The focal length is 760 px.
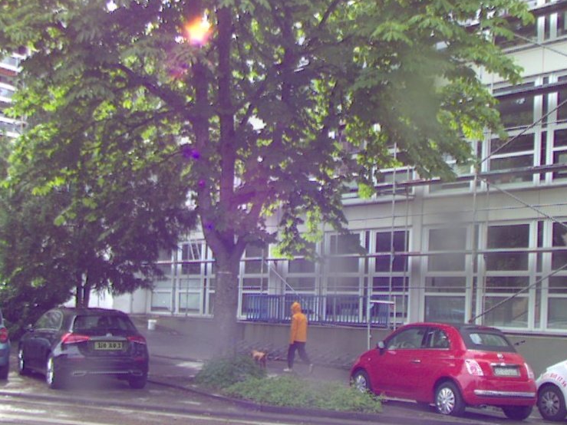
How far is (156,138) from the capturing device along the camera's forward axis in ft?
57.0

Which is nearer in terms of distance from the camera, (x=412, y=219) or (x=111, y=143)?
(x=111, y=143)

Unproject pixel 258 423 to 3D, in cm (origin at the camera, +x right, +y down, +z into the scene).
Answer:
(-34, 275, 1009)

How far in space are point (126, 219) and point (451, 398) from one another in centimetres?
1054

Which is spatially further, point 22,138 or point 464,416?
point 22,138

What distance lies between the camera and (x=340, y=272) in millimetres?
24798

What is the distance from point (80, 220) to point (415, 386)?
10538mm

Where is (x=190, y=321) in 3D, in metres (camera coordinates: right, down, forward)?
(-3.34, 3.74, 26.85)

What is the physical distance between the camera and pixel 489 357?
11.8m

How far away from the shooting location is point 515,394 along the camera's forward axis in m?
11.7

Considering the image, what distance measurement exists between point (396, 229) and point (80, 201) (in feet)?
38.4

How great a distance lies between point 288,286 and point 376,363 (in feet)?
37.9

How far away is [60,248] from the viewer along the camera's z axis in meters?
19.6

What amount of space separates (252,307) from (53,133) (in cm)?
1128

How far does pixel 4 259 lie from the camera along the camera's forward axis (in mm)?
19762

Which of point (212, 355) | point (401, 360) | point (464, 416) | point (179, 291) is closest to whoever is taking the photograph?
point (464, 416)

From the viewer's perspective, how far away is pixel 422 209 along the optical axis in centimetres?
2299

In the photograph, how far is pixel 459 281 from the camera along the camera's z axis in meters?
24.3

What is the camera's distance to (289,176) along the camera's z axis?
1447 centimetres

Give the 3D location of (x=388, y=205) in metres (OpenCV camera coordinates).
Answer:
(3.18, -0.17, 23.85)

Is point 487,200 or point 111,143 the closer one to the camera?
point 111,143

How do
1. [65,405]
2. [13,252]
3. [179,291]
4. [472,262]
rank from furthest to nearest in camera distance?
[179,291] → [472,262] → [13,252] → [65,405]

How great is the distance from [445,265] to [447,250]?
83.2 inches
